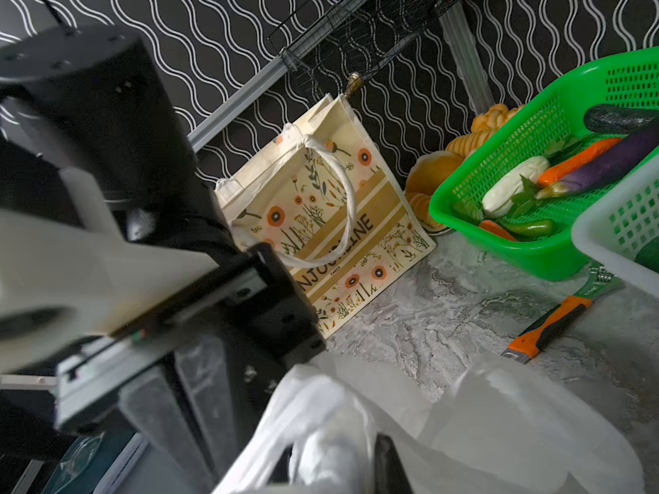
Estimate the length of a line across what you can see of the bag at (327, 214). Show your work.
True span ≈ 33.5 cm
Edge pixels: (268, 143), (387, 285)
Span in pixels = √((387 - 268)² + (285 - 143)²) = 185 px
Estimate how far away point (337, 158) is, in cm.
51.4
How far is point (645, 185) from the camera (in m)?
0.317
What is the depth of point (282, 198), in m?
0.487
